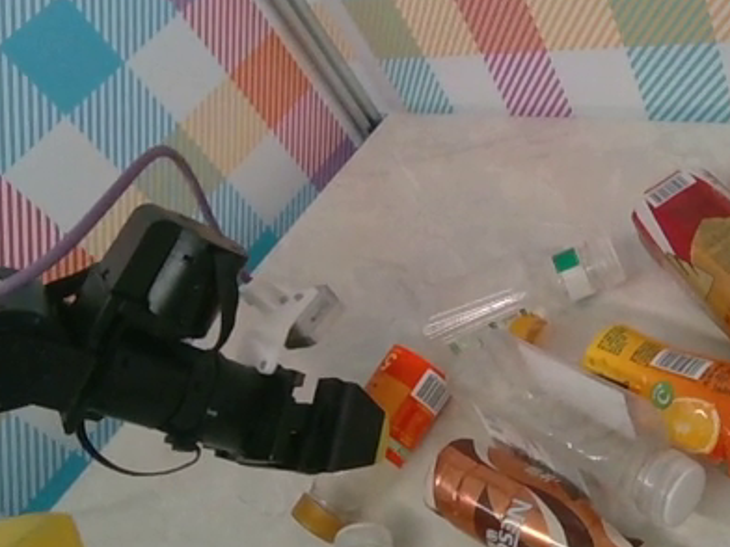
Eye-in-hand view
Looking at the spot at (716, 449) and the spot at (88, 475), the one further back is the spot at (88, 475).
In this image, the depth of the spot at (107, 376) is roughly forty-two centimetres.
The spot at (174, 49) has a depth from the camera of eighty-four centimetres.
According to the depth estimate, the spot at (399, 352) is fifty-six centimetres from the camera.
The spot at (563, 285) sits fifty-five centimetres from the camera.
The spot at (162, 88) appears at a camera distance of eighty-four centimetres.
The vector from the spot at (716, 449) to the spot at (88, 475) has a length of sixty-three centimetres.
